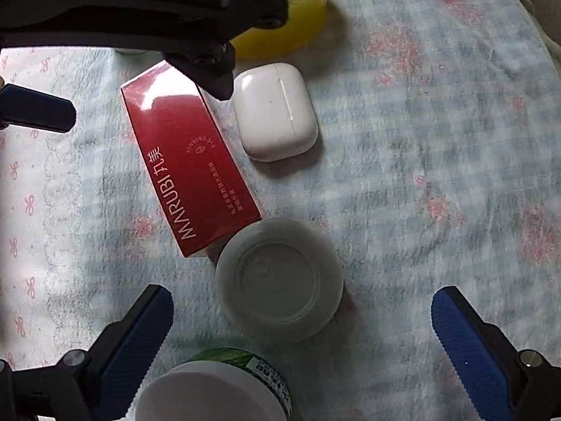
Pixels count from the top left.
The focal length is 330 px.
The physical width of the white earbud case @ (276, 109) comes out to 1.8 inches.
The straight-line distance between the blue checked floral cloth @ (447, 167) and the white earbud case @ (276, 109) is 4.3 inches.
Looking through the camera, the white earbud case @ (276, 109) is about 7.2 inches away.
